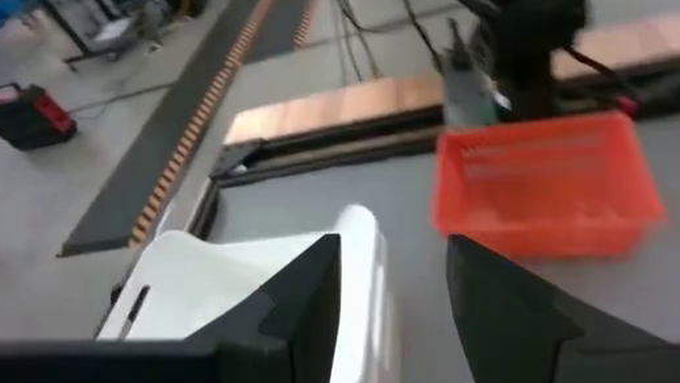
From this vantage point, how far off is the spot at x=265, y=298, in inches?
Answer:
approximately 2.8 inches
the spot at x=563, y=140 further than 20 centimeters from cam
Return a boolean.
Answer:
true
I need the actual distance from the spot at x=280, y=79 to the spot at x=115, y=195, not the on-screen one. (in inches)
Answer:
approximately 43.1 inches
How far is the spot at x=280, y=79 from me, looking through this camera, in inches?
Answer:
approximately 98.4 inches
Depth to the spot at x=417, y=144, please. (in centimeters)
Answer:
approximately 45.6 centimeters
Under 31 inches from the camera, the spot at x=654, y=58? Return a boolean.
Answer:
true
